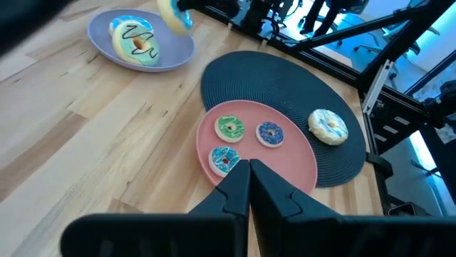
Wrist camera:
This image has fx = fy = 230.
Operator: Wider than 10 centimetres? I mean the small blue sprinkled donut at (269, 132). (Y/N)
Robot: N
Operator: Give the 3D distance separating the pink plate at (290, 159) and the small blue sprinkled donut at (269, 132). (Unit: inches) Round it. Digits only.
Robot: 2
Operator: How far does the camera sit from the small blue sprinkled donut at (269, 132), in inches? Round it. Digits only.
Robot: 16
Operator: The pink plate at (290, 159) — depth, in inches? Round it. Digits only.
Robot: 15
